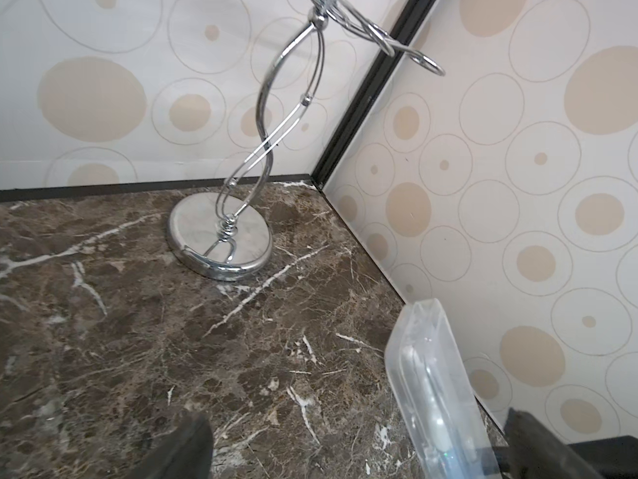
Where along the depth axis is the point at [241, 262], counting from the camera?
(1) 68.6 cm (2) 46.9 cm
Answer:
(2) 46.9 cm
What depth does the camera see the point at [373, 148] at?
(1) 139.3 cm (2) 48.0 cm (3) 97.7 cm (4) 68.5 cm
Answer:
(4) 68.5 cm
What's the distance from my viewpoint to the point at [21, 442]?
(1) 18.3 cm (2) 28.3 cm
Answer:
(2) 28.3 cm
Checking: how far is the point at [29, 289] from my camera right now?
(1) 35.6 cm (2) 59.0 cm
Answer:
(1) 35.6 cm
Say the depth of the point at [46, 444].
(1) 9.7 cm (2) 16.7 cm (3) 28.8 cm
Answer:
(3) 28.8 cm
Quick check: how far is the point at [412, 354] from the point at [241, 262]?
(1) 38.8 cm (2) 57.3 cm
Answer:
(1) 38.8 cm
